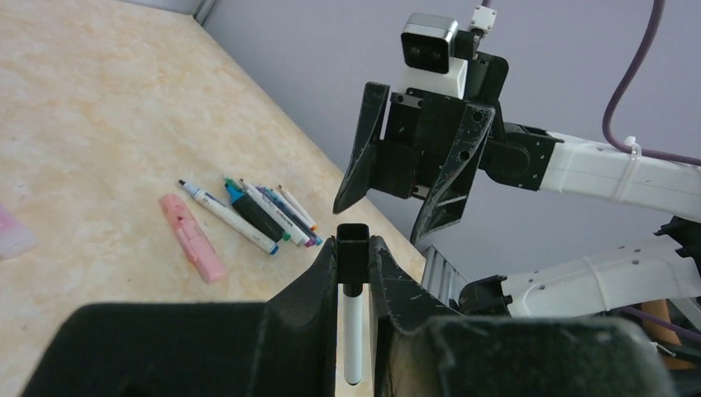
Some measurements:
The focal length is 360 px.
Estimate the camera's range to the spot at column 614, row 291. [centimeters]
40 centimeters
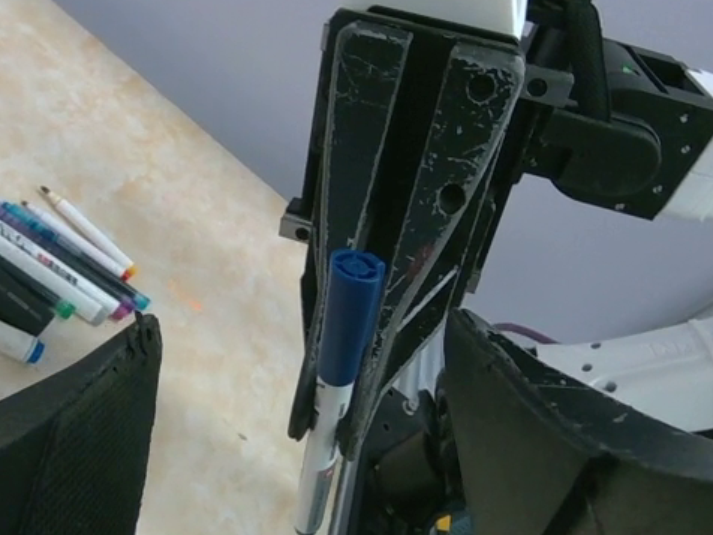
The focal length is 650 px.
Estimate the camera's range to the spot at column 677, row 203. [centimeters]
30 centimeters
